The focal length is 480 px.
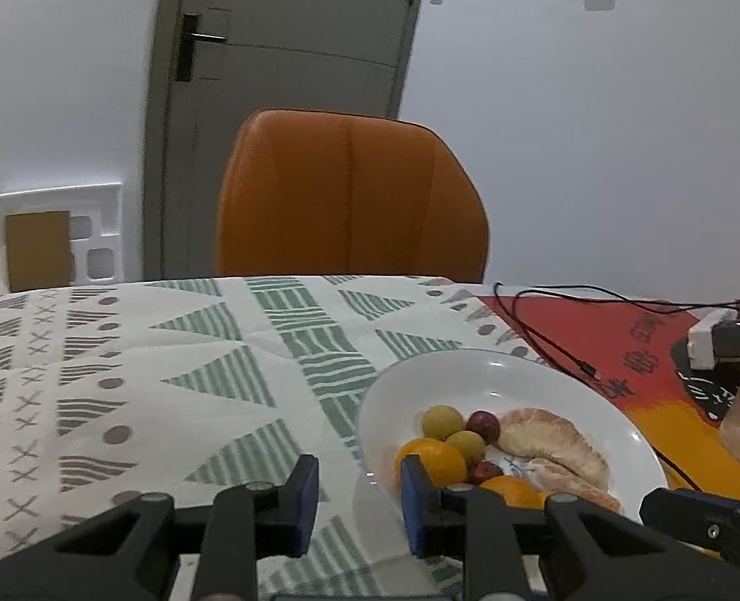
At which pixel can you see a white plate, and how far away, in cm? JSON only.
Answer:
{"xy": [504, 367], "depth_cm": 34.9}

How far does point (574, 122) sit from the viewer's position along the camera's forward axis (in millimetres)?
982

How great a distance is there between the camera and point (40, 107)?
3.905ft

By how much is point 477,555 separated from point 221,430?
0.237 m

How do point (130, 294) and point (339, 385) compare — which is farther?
point (130, 294)

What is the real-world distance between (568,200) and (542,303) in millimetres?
549

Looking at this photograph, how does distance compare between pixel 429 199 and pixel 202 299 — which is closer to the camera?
pixel 202 299

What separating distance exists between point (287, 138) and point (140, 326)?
1.381 feet

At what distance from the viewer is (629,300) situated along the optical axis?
67.2 centimetres

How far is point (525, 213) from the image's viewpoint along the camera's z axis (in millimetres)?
1167

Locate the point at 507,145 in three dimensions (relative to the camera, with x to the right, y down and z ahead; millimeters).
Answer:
(365, -421, 1206)

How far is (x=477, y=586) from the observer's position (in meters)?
0.061

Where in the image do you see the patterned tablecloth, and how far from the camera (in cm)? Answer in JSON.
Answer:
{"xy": [46, 387], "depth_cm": 27.4}

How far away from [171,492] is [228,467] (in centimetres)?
3.7

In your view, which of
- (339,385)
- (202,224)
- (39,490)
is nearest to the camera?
(39,490)

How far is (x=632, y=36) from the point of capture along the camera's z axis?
0.784 m

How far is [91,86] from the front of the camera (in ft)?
4.073

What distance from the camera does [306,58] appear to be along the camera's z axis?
1.487 metres

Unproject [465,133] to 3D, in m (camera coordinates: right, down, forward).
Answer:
(0.284, -0.507, 1.366)
